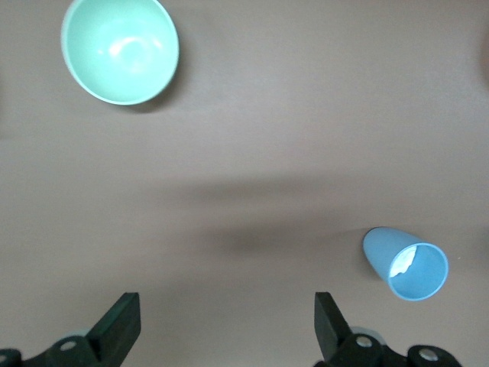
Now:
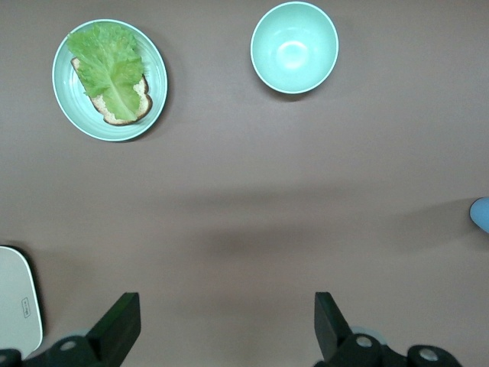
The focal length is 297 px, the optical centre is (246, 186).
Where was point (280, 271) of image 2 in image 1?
[145, 320]
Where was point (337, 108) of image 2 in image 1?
[198, 123]
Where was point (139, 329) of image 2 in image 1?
on the gripper
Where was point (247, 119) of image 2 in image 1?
[84, 136]
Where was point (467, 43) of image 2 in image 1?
[347, 45]
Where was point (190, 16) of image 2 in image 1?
out of view
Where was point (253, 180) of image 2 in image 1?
[100, 211]
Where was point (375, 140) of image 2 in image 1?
[248, 161]
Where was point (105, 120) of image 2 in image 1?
out of view
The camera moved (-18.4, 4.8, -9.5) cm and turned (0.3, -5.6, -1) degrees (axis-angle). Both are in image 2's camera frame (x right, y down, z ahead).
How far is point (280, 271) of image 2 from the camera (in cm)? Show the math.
In image 1: (145, 320)
Lens distortion: small
Without the rotation = (145, 320) rotated by (-0.3, 5.6, 1) degrees = (174, 317)
Disparity in x = 174 − 280 = -106 px
Pixels from centre = 174 − 246 = -72 px
Depth = (focal length × move right − pixels from centre × move ahead) ÷ disparity = (297 × (-18.4) − (-72) × (-9.5)) ÷ (-106) = (-5464.8 − 684) ÷ (-106) = -6148.8 ÷ (-106) = 58.0 cm
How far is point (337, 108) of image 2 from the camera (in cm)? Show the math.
In image 1: (198, 123)
Lens distortion: small
Without the rotation = (198, 123) rotated by (-0.3, 5.6, 1) degrees = (229, 125)
Disparity in x = 229 − 337 = -108 px
Pixels from centre = 229 − 246 = -17 px
Depth = (focal length × move right − pixels from centre × move ahead) ÷ disparity = (297 × (-18.4) − (-17) × (-9.5)) ÷ (-108) = (-5464.8 − 161.5) ÷ (-108) = -5626.3 ÷ (-108) = 52.1 cm
